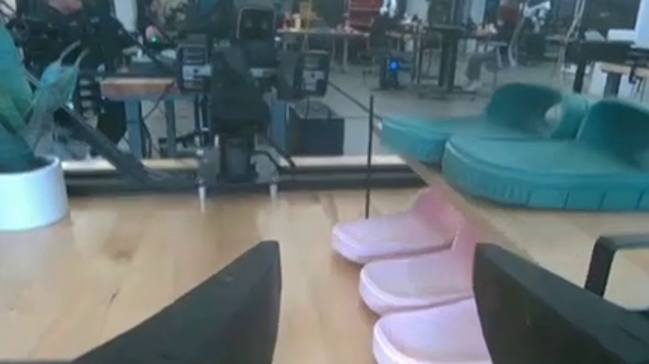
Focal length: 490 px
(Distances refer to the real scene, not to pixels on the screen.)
### What's the as-the-crow-flies distance from the spot at pixel x=475, y=69 to the spot at pixel x=303, y=224?
126.0 inches.

### Report the depth value at the spot at pixel x=475, y=69.
138.7 inches.

### In this picture, how far from the camera is the spot at pixel x=401, y=63?
139.4 inches.

### Has the spot at pixel x=536, y=59 got more than 300 inches of space between it and the camera?
No.

### nearer the camera? the spot at pixel x=24, y=331 or the spot at pixel x=164, y=239
The spot at pixel x=24, y=331.

### From where this photo was taken, how far away is the spot at pixel x=303, y=224?
25.6 inches.

### Work out how far the spot at pixel x=127, y=316 is from the camera's viewpoint.
17.7 inches.

